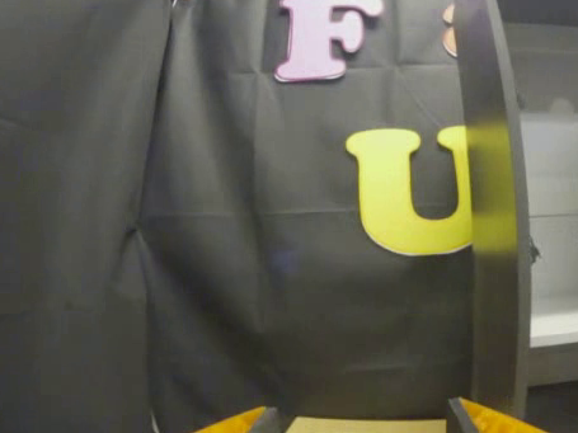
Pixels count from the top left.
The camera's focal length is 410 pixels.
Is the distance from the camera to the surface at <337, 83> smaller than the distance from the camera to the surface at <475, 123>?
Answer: no
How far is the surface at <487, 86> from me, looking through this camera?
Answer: Its depth is about 49.0 cm.
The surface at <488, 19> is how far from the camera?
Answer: Depth: 42.5 cm.
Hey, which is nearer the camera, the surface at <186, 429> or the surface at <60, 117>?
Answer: The surface at <60, 117> is the nearer one.
